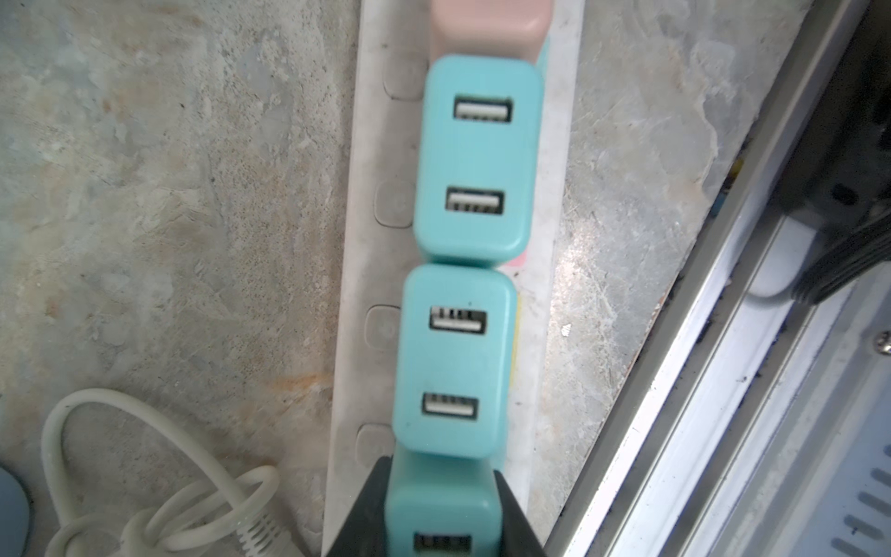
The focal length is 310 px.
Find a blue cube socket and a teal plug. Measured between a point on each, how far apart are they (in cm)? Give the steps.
Blue cube socket: at (484, 95), depth ≈ 6.6 cm
Teal plug: at (443, 503), depth ≈ 6.2 cm
Difference across the image ≈ 7.9 cm
Depth difference = 6.6 - 6.2 = 0.4 cm
Straight-line distance = sqrt(difference across the image^2 + depth difference^2) = sqrt(7.9^2 + 0.4^2) = 7.9 cm
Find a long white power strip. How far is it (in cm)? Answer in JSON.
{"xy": [382, 256], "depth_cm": 11.3}
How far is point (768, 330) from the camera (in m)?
0.139
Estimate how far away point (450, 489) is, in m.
0.063
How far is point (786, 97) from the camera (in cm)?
13.5
